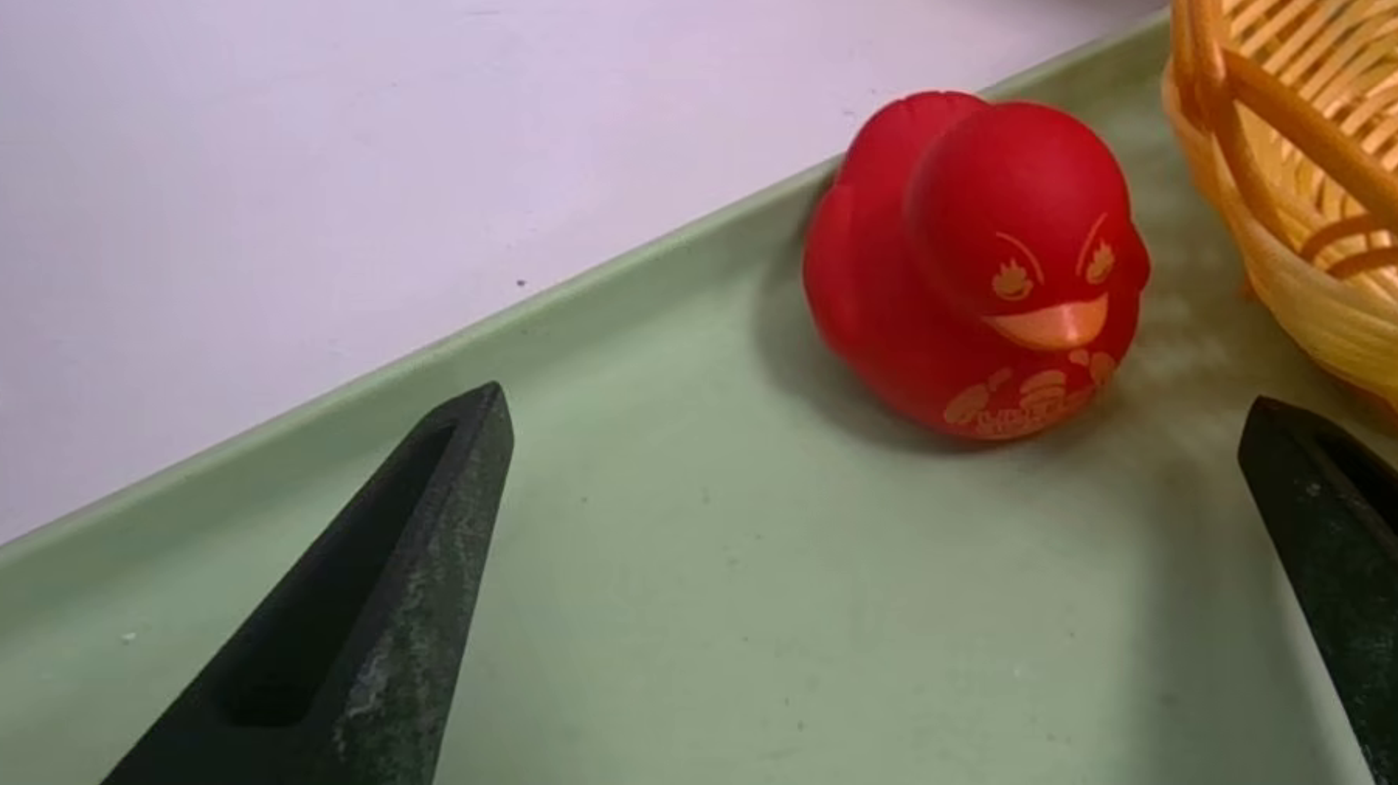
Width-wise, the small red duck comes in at 0.042 m.
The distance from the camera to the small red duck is 0.110 m.
